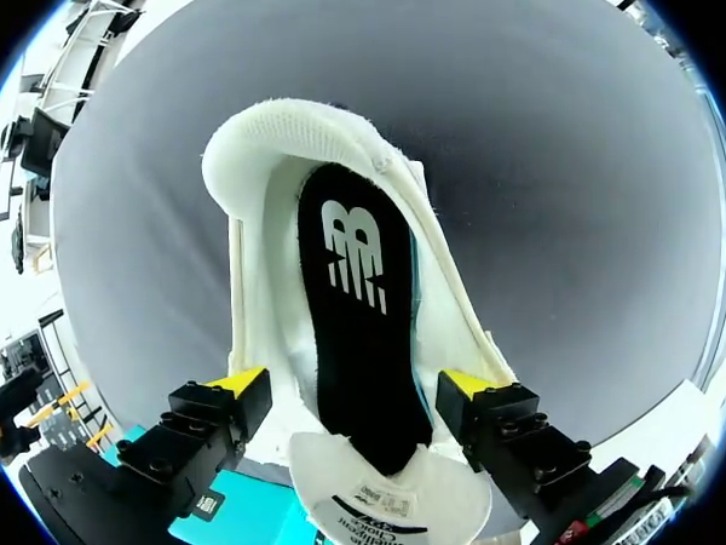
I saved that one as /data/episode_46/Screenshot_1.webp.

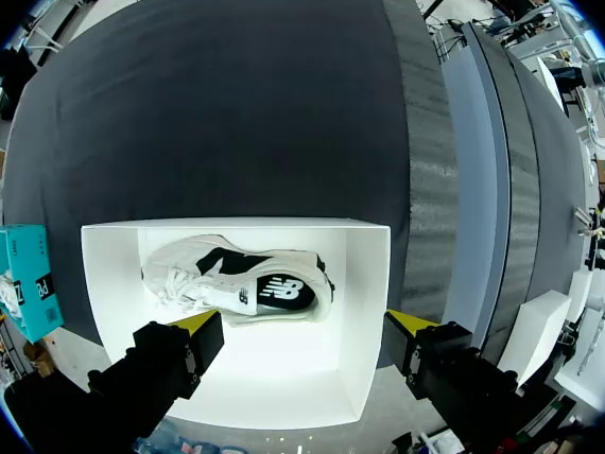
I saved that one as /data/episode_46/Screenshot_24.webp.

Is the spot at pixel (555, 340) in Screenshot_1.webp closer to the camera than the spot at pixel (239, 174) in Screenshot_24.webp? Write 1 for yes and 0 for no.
1
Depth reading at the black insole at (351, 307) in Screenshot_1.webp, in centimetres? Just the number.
13.3
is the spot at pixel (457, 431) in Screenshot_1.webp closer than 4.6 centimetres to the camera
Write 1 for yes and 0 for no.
0
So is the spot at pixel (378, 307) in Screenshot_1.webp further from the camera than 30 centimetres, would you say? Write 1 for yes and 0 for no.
0
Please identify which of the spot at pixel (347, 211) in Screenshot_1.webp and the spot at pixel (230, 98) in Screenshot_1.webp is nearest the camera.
spot at pixel (347, 211) in Screenshot_1.webp
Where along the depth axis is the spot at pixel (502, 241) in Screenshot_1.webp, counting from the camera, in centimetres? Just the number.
15.4
